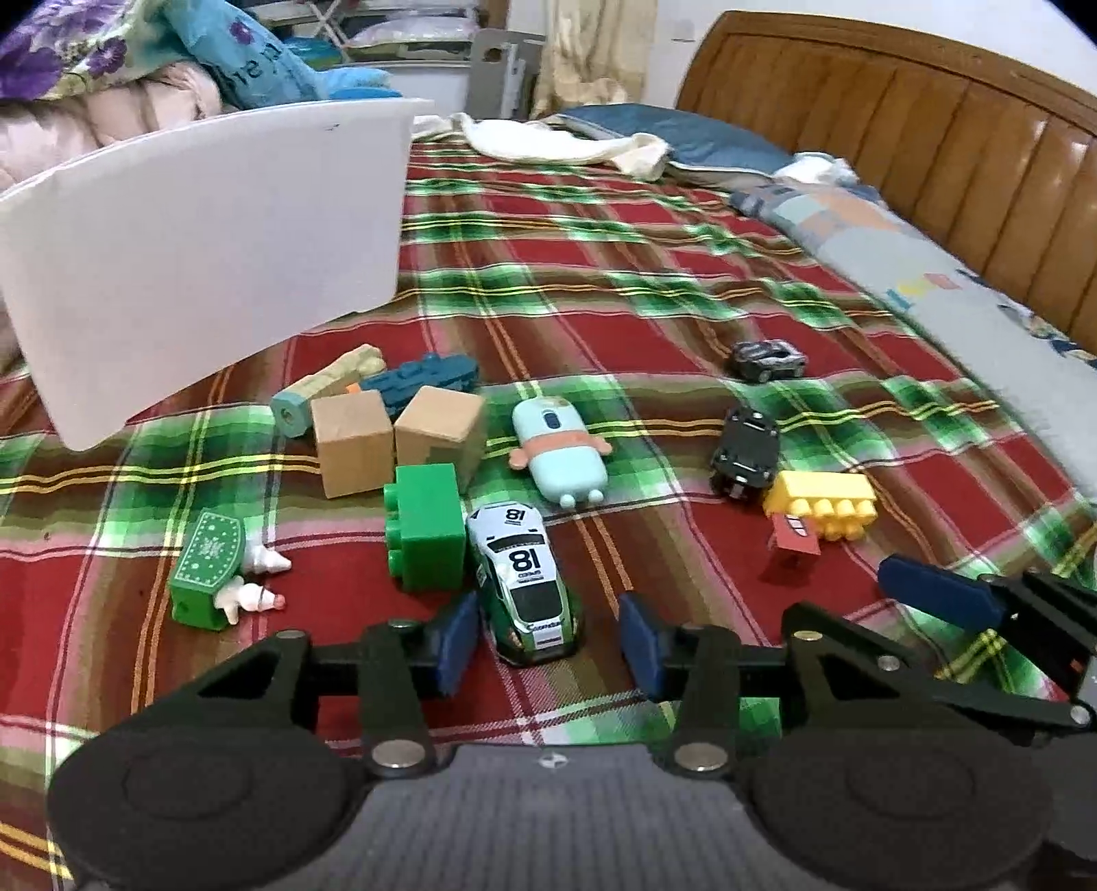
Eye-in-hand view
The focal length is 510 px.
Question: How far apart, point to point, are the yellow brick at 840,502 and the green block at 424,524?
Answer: about 172 mm

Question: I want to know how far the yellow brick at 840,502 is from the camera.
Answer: about 199 mm

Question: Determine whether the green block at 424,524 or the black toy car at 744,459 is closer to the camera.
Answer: the green block

